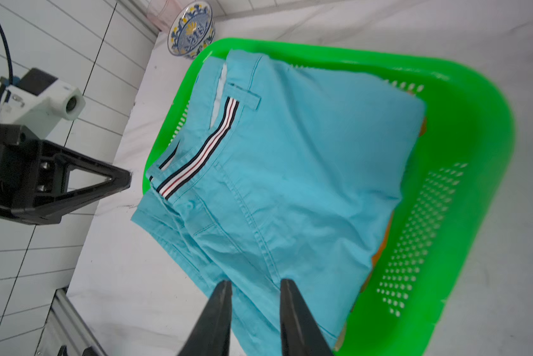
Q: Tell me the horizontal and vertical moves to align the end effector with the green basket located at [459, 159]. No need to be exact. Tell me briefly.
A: Shift it 166 mm right and 16 mm up.
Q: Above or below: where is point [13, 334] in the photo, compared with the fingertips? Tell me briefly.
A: In the photo, point [13, 334] is below the fingertips.
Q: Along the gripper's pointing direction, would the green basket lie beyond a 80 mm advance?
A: yes
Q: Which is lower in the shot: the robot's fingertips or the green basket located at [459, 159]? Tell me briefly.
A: In the shot, the robot's fingertips appear lower than the green basket located at [459, 159].
